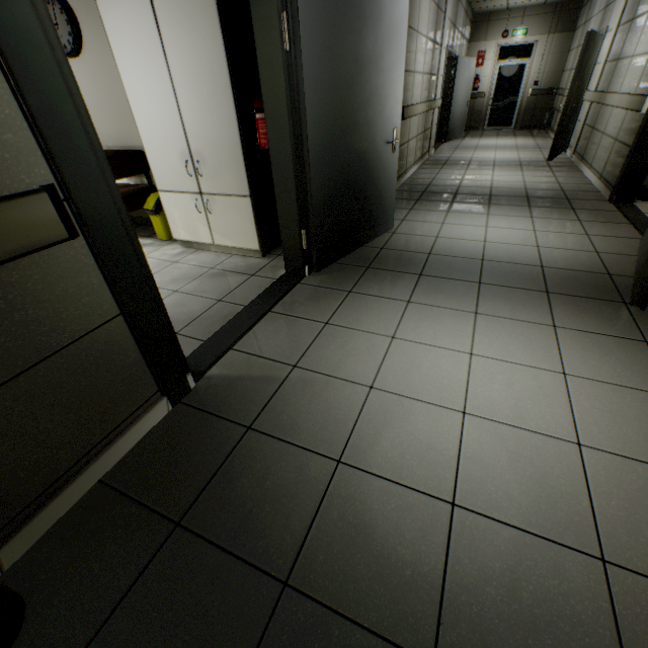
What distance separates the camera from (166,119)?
117 inches

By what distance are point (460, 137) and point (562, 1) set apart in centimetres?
444

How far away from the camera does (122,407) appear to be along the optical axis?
5.07ft

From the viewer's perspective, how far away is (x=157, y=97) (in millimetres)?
2885

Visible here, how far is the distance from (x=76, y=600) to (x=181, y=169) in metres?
3.29

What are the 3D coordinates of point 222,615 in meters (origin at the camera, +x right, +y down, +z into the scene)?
(-0.34, 0.96, 1.07)

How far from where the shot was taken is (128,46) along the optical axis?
2734 millimetres

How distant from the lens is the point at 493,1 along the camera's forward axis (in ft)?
29.7

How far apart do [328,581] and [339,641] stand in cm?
16

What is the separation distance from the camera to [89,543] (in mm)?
1272

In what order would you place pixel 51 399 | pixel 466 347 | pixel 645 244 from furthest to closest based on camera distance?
pixel 645 244 → pixel 466 347 → pixel 51 399

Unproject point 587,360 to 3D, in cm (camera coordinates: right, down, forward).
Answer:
(159, 22, 195)

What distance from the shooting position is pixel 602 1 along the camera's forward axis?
7.16 meters

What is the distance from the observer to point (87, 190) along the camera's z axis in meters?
1.20

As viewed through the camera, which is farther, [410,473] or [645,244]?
[645,244]

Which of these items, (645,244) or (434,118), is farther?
(434,118)

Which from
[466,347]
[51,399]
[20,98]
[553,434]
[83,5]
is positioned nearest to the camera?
[20,98]

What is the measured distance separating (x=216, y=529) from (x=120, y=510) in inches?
17.2

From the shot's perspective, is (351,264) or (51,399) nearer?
(51,399)

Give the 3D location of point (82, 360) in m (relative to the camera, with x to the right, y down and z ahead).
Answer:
(-0.99, 0.15, 1.33)

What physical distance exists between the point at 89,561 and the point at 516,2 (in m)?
14.5

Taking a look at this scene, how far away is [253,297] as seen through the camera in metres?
2.79

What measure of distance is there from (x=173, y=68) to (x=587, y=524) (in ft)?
12.9
